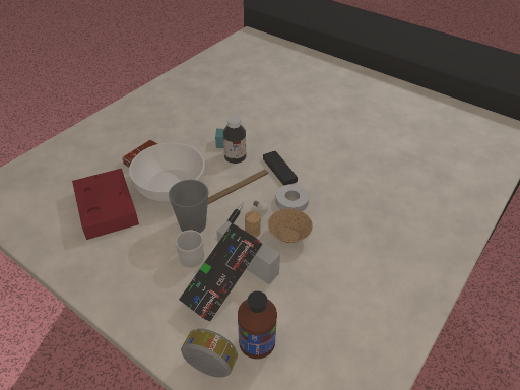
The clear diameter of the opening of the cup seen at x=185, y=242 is 5 cm.
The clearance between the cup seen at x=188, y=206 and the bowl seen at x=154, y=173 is 2 cm.
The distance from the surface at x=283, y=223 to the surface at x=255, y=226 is 7 cm.
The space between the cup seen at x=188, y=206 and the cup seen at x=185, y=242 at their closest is 3 cm.
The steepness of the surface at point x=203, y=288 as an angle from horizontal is 26 deg.
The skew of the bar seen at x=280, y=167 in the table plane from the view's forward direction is 28 deg.
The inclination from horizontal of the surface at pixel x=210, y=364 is 90 deg.
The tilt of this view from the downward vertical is 45 deg.
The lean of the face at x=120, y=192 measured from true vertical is 90 deg.
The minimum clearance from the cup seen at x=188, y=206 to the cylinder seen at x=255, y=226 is 8 cm.
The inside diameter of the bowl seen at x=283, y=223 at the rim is 8 cm.
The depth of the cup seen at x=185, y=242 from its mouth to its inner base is 5 cm.
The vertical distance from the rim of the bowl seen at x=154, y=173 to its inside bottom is 5 cm.
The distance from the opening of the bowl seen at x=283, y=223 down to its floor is 3 cm.
